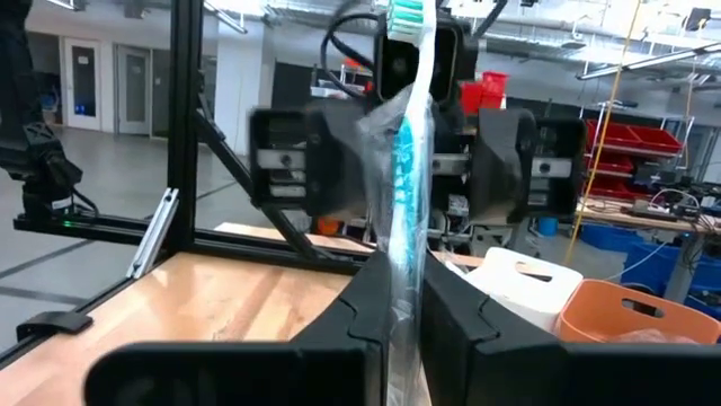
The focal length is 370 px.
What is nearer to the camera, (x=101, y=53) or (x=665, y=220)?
(x=665, y=220)

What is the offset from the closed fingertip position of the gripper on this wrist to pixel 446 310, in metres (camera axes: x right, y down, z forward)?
(0.006, 0.002, -0.039)

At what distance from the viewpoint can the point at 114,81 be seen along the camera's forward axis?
171.78 inches

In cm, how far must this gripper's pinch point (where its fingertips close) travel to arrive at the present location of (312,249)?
51.3

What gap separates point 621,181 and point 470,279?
4424 mm

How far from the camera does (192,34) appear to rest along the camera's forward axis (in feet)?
1.773

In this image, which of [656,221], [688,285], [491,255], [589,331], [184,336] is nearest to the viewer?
[184,336]

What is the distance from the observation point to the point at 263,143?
20.9cm

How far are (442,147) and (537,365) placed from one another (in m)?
0.177

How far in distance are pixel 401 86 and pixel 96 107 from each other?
5.416m

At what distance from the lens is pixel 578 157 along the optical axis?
20.0 centimetres

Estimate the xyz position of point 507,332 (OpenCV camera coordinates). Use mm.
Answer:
(24, 21, 61)

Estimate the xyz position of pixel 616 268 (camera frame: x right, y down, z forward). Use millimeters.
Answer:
(2286, 576, 3244)

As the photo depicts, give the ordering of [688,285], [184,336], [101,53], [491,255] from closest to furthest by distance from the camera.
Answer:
1. [184,336]
2. [491,255]
3. [688,285]
4. [101,53]

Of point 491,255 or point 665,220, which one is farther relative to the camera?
point 665,220

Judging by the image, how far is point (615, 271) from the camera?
3.171m

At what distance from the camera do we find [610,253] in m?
3.687

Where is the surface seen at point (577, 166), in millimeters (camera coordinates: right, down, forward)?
(119, -21, 200)

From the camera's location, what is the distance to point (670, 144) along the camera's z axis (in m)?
3.964

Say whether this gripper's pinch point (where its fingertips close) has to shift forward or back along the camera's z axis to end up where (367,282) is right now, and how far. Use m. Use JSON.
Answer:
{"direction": "back", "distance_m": 0.025}

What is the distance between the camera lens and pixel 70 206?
24.96 inches

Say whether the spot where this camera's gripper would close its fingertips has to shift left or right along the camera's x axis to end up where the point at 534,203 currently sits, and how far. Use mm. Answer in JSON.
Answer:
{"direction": "right", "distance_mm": 90}

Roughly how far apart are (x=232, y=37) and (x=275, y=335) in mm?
4978

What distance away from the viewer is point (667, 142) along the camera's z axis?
400.8 centimetres

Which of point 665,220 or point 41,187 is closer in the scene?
point 41,187

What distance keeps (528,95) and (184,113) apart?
4.864m
